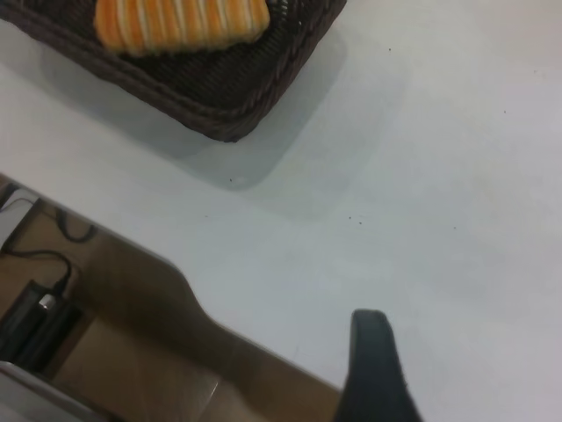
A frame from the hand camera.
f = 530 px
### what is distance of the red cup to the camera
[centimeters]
Not in the image

